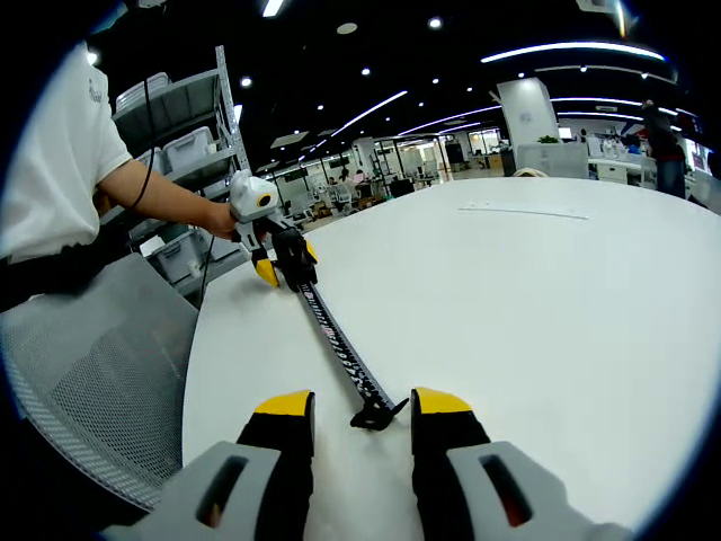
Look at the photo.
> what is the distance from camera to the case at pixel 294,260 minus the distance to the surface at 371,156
-4.881 m
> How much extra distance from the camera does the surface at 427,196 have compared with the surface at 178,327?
0.483 m
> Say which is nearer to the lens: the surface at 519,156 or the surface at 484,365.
the surface at 484,365
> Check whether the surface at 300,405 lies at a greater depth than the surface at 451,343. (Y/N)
N
